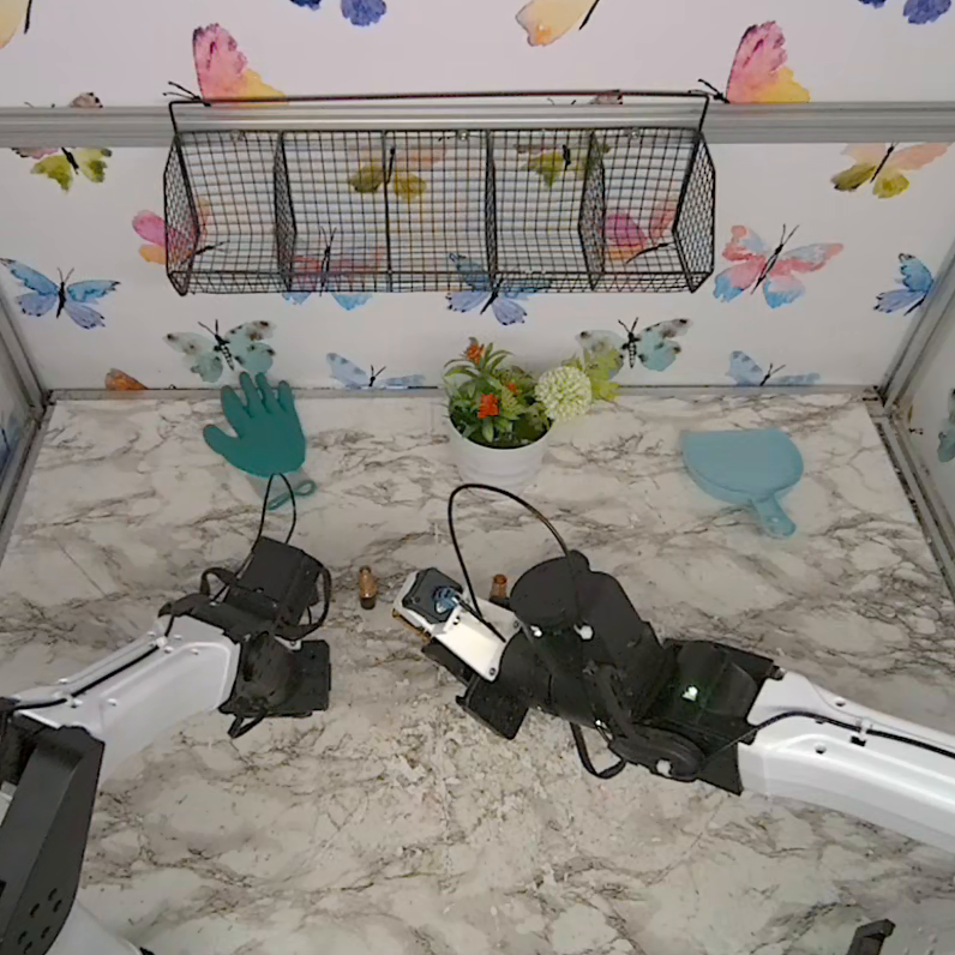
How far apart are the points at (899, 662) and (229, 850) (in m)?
0.728
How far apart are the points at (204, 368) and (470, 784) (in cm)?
67.0
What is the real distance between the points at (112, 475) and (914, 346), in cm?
105.8
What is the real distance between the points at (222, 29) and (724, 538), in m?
0.788
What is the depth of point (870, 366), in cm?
122.7
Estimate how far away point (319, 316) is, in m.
1.176
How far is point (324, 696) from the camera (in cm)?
82.6
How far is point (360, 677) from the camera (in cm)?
96.7
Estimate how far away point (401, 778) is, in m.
0.902
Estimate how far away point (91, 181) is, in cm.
102.9
